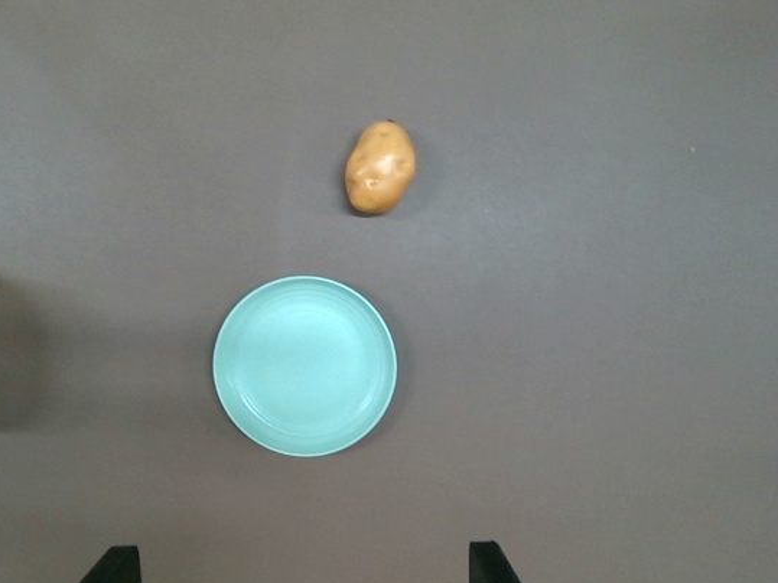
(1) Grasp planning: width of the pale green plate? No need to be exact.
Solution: 0.20 m
